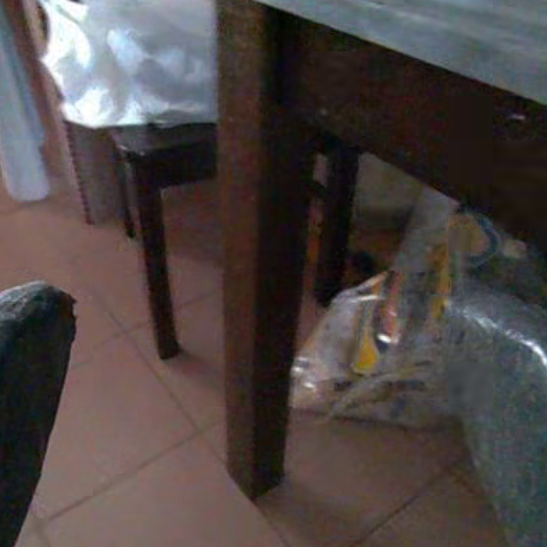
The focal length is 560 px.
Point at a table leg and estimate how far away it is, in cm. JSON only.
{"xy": [264, 146], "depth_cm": 43.2}
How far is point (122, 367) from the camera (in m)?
1.027
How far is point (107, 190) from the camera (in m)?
1.319
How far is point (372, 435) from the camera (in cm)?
91.6
